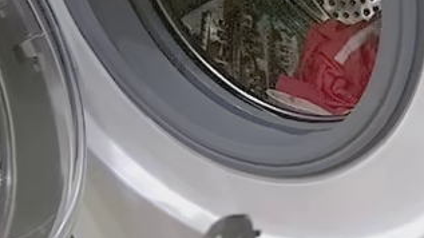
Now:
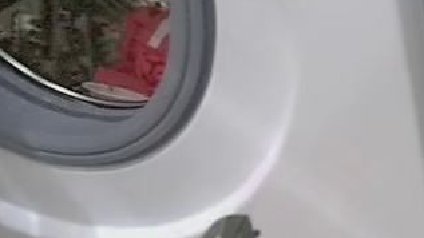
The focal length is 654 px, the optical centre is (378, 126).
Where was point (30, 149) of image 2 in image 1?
[209, 150]
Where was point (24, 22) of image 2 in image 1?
[212, 22]
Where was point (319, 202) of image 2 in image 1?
out of view
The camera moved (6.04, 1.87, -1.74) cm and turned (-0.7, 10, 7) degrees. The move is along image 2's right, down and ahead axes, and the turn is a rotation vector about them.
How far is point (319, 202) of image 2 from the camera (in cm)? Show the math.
Same point in image 1: out of view, so can't triangulate
Depth by eye ~ 50.0 cm
